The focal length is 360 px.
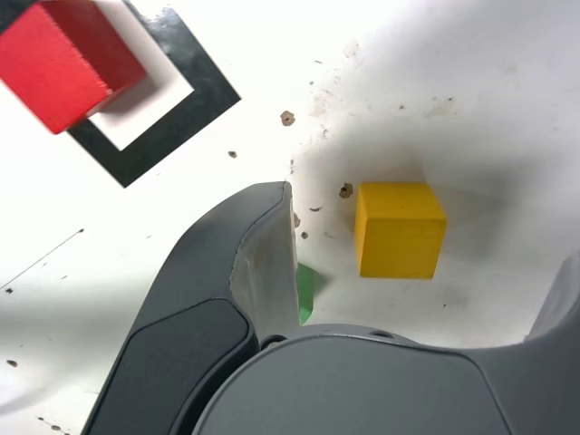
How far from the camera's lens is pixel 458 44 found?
16.9cm

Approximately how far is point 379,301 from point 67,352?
28.5cm

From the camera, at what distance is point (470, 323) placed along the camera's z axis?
265mm

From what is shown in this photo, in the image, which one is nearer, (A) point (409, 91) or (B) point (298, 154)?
(A) point (409, 91)

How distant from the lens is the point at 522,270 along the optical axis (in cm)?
23.6

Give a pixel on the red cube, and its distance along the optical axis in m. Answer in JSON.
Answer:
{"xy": [63, 59], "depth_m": 0.148}

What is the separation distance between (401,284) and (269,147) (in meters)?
0.135

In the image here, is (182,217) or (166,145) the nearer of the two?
(166,145)

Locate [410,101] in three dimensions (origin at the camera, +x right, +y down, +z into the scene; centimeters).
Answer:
(6.5, -6.1, 18.4)

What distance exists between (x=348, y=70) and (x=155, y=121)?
110 mm

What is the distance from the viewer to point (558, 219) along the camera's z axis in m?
0.214

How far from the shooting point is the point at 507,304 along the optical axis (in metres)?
0.253

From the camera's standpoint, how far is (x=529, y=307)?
0.827ft

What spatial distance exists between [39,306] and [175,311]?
0.944 ft

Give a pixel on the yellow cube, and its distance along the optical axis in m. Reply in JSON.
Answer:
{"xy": [399, 229], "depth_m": 0.175}

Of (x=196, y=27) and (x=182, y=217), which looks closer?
(x=196, y=27)

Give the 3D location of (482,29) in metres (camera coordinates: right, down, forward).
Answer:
(0.092, -0.089, 0.165)

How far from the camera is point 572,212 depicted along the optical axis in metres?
0.210

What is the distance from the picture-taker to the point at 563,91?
17.6 cm
